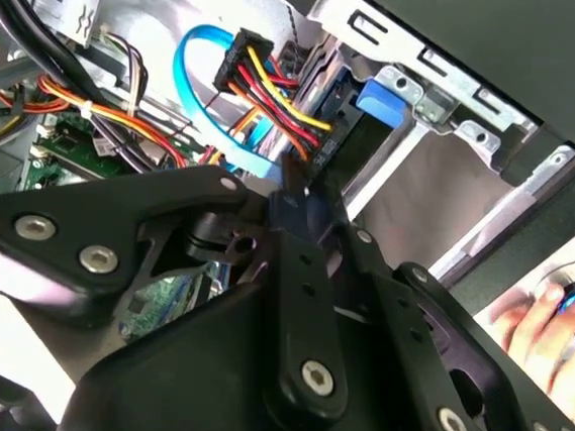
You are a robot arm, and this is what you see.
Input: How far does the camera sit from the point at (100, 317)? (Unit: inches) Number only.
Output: 3
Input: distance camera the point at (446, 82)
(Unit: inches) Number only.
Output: 5
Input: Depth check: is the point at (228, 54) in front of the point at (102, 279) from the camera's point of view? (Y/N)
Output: N.
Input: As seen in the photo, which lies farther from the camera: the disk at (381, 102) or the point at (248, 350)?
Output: disk at (381, 102)
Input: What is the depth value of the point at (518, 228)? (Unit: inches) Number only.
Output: 6
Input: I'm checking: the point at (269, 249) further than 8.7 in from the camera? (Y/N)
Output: N.
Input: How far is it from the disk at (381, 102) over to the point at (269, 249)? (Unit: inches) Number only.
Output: 3
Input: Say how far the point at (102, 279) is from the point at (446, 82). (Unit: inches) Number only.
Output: 4
